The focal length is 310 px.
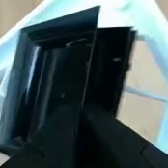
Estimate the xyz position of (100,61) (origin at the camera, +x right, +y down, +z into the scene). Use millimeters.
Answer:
(6, -9, 129)

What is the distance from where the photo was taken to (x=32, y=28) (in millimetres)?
155

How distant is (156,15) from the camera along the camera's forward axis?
0.135 m

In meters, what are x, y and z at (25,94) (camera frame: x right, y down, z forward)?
(-0.028, 0.005, 0.146)

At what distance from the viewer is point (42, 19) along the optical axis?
0.596 ft

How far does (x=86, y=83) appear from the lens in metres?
0.126

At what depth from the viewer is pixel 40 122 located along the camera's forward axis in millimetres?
138

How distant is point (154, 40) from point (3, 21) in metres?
0.390

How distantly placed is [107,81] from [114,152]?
0.180 ft

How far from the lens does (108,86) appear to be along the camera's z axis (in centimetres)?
12.5

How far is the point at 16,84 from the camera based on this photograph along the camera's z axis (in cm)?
15.0

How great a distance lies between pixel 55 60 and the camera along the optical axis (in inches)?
5.69

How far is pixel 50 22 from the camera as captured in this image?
149 mm

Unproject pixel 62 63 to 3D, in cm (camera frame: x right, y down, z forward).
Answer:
(-1.0, -0.9, 14.1)

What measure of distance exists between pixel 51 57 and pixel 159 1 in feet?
0.693

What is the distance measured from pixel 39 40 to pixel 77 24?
0.023 metres
